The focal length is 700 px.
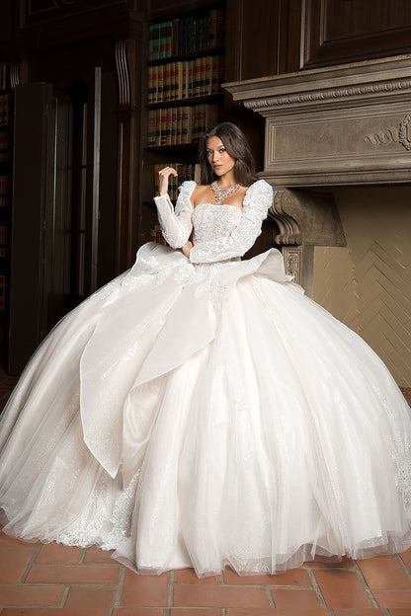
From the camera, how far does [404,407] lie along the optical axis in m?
2.83

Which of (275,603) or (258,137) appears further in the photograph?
(258,137)

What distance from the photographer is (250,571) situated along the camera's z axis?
2.29 meters

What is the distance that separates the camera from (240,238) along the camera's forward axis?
313 cm

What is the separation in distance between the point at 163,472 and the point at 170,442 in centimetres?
10

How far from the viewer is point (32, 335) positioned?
18.0 ft

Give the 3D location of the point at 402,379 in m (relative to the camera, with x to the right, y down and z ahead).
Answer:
(1.38, 0.50, 4.90)

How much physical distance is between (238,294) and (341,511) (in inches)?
36.6

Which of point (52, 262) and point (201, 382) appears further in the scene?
point (52, 262)

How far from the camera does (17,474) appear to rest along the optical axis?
2.79 metres

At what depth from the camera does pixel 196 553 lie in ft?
7.34

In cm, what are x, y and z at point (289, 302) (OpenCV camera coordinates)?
(35, -2, 286)

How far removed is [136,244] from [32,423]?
255 centimetres

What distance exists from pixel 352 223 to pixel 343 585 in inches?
119

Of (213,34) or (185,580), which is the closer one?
(185,580)

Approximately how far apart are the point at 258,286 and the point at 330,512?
0.97m

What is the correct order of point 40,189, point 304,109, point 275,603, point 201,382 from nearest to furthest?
point 275,603
point 201,382
point 304,109
point 40,189

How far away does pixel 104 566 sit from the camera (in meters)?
2.33

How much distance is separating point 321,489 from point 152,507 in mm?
572

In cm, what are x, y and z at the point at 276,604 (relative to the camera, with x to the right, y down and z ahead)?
(21, 90, 211)

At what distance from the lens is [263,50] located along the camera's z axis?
4.34 meters

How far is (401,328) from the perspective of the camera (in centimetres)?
483

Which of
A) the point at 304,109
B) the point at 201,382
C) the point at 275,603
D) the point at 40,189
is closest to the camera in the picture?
the point at 275,603
